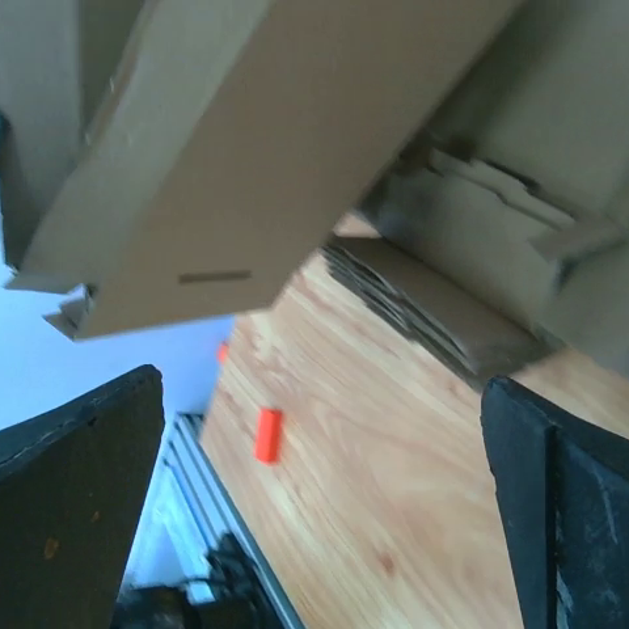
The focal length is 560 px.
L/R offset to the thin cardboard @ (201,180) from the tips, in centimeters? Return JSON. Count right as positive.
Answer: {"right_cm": -5.5}
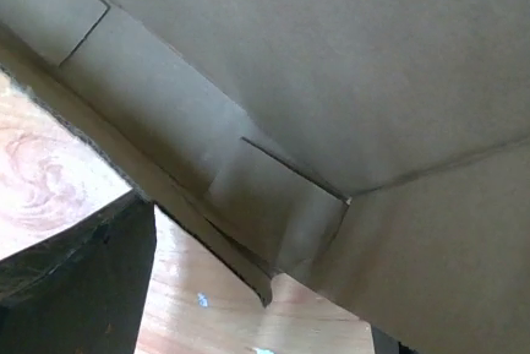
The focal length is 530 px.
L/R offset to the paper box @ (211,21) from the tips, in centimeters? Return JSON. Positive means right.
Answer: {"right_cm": -0.9}
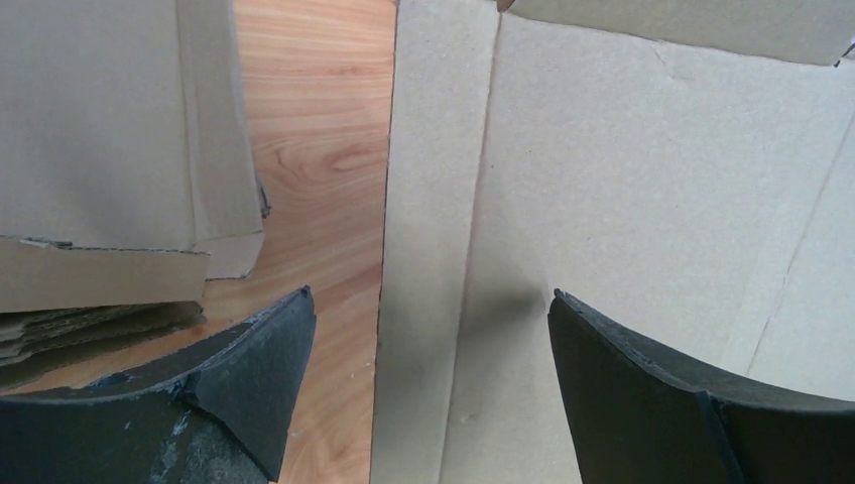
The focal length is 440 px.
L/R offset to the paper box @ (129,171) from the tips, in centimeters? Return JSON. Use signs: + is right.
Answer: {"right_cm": -12.8}
